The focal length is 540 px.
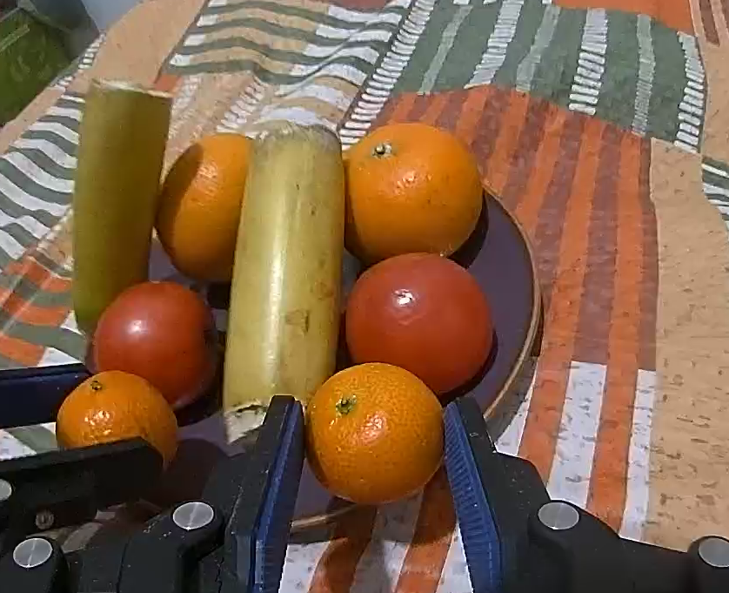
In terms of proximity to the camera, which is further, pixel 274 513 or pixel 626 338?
pixel 626 338

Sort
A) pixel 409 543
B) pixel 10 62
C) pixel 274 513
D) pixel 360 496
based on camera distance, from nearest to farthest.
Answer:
pixel 274 513
pixel 360 496
pixel 409 543
pixel 10 62

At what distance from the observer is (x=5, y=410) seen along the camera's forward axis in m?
0.135

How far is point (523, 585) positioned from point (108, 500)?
0.339 feet

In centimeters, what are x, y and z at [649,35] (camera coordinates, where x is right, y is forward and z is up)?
(19.5, 30.0, 17.8)

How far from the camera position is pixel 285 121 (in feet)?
1.020

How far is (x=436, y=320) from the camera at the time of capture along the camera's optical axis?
0.519 ft

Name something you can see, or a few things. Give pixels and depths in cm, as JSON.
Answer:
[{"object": "dark round plate", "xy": [520, 266], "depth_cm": 19.3}, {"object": "striped patchwork cloth", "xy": [690, 248], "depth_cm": 19.5}]

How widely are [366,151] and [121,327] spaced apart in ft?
0.379

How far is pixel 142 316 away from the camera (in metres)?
0.181

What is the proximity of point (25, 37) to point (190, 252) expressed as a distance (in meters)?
1.523

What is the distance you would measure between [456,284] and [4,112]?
1.526 metres

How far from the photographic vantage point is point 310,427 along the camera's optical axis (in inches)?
5.13

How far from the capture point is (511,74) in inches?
11.53

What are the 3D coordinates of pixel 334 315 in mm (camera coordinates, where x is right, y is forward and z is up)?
(-10, 172, -6)

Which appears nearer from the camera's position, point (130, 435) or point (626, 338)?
point (130, 435)

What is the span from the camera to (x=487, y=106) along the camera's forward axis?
0.934 feet

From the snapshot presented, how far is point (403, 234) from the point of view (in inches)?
7.76
